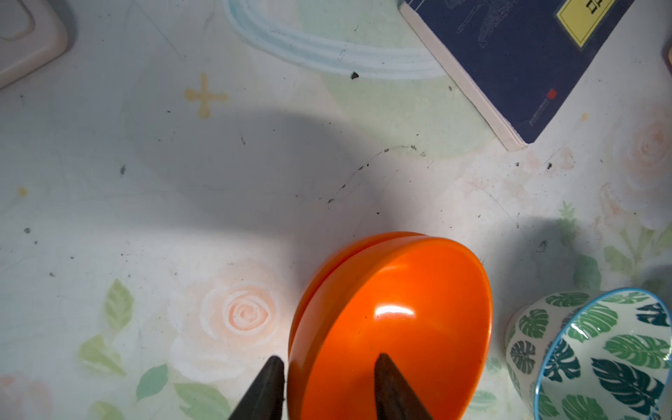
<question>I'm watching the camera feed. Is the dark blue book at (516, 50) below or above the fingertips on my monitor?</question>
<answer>Above.</answer>
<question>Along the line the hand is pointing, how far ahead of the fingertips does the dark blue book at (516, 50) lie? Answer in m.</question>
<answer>0.130 meters.</answer>
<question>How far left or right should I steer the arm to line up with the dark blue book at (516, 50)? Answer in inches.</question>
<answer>Right: 5.0 inches.</answer>
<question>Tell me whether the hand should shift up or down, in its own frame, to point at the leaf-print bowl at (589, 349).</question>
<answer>Down.</answer>
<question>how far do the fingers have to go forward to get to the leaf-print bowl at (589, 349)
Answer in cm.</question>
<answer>7.2 centimeters.</answer>
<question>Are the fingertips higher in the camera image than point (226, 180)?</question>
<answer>No.</answer>
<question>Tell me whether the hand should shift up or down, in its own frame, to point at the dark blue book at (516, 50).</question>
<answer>Up.</answer>
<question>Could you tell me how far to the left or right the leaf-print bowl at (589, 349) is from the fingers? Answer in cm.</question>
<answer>Right: 22.6 centimeters.</answer>
